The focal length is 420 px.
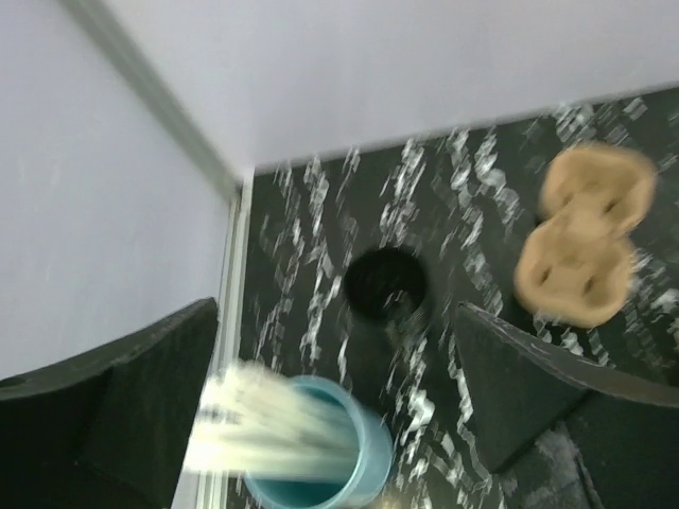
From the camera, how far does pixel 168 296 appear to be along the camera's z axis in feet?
1.742

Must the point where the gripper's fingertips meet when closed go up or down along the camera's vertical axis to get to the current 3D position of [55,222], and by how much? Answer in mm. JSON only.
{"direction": "up", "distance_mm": 53}

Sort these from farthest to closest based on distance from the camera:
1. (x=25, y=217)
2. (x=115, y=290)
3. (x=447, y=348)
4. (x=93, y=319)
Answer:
1. (x=447, y=348)
2. (x=115, y=290)
3. (x=93, y=319)
4. (x=25, y=217)

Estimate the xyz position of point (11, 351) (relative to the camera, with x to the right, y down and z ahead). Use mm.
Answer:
(-265, 75, 329)

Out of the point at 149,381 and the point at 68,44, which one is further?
the point at 68,44

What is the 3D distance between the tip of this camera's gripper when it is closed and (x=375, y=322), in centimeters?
25.9

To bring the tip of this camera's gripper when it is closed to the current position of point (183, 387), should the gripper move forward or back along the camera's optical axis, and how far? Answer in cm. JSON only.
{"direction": "back", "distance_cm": 3.2}

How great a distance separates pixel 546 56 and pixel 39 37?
58.5 cm

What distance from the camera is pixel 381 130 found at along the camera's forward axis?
65.3cm

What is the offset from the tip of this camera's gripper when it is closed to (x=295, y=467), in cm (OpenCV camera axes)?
(-3.8, 16.6, 21.5)

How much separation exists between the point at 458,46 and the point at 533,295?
1.078 feet

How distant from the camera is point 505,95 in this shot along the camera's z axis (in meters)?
0.598

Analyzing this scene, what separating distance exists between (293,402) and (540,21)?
52.3cm

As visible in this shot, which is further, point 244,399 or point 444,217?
point 444,217

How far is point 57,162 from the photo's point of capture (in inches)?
15.55

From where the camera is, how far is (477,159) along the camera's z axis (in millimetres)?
614

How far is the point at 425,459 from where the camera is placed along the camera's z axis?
0.449m

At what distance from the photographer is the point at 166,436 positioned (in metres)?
0.106

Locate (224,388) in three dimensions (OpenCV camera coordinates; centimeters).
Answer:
(-9.0, 10.1, 31.9)

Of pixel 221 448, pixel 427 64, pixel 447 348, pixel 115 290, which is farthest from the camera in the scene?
pixel 427 64

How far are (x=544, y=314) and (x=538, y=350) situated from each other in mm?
438

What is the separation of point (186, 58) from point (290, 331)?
38.0cm

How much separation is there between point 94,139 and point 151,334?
1.414 feet

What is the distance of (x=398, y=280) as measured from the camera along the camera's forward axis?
0.466m

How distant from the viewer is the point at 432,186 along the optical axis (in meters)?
0.613

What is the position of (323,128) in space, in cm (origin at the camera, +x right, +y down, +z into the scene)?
(-2.8, -20.2, 64.4)

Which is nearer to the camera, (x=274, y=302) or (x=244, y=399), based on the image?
(x=244, y=399)
